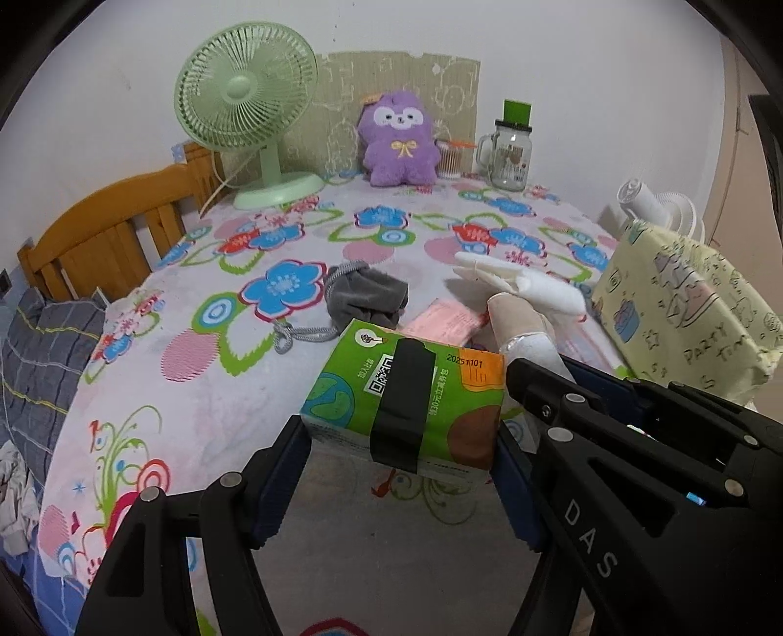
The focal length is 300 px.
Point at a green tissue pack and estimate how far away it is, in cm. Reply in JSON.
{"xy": [417, 391], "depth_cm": 11.3}
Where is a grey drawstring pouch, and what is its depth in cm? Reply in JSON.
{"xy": [363, 293], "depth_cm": 20.0}
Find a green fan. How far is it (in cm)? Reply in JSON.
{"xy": [250, 112], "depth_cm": 28.9}
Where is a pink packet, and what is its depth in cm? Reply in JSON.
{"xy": [446, 320], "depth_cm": 20.9}
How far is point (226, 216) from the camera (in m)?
0.418
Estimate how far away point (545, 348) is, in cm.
12.9
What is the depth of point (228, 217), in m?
0.415
